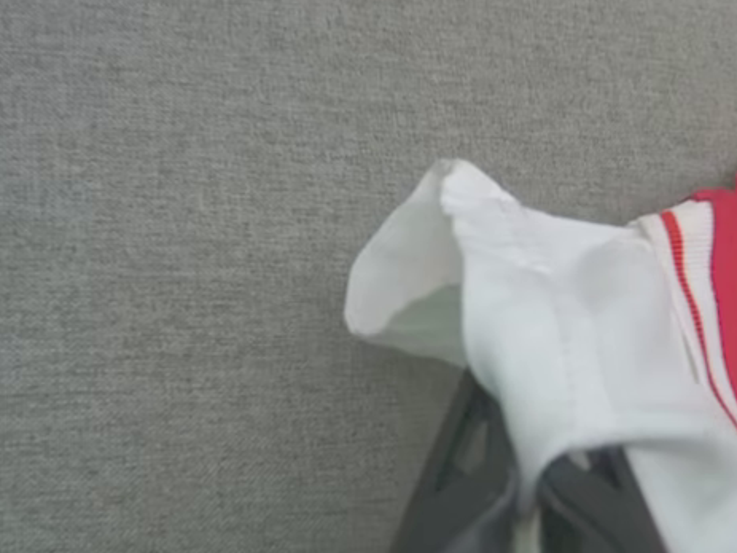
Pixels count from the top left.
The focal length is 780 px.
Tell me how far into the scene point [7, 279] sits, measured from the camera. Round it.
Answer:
Close to 7 in.
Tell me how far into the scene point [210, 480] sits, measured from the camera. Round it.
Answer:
Close to 7 in.
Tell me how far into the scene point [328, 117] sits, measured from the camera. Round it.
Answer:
Close to 8 in.
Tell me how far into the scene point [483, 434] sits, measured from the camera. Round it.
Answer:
Close to 3 in.
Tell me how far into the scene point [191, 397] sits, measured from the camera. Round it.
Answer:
Close to 7 in.
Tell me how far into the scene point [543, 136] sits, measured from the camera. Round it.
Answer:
Close to 8 in.
